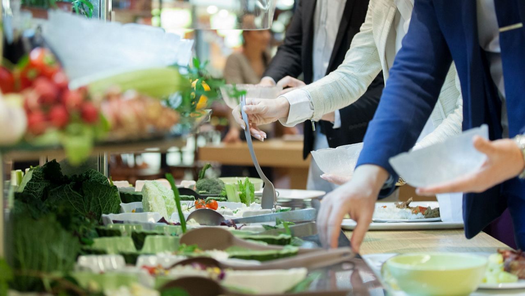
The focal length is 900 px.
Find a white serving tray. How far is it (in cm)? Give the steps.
Position in the image: (403, 225)
Endpoints: (341, 225), (463, 226)
Size in pixels = √((463 − 341)² + (226 − 225)²) = 122 px
True size ≈ 31.3 cm
Distance from the camera = focal length × true size / size in pixels = 900 × 31.3 / 122 = 230.9 cm
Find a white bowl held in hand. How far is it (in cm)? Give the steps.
Position in the image: (441, 160)
Endpoints: (397, 173), (487, 137)
Size in pixels = √((487 − 397)² + (173 − 137)²) = 97 px
True size ≈ 17.0 cm
Distance from the camera = focal length × true size / size in pixels = 900 × 17.0 / 97 = 157.7 cm
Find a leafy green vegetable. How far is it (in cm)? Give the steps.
Position in the image: (69, 192)
Endpoints: (20, 184), (119, 199)
Size in pixels = √((119 − 20)² + (199 − 184)²) = 100 px
True size ≈ 23.1 cm
Distance from the camera = focal length × true size / size in pixels = 900 × 23.1 / 100 = 207.9 cm
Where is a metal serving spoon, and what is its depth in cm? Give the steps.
Position in the image: (283, 262)
Endpoints: (170, 269), (354, 256)
Size in pixels = √((354 − 170)² + (269 − 256)²) = 184 px
True size ≈ 32.3 cm
Distance from the camera = focal length × true size / size in pixels = 900 × 32.3 / 184 = 158.0 cm
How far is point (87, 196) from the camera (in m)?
2.052
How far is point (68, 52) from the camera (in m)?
1.542
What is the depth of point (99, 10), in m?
2.361
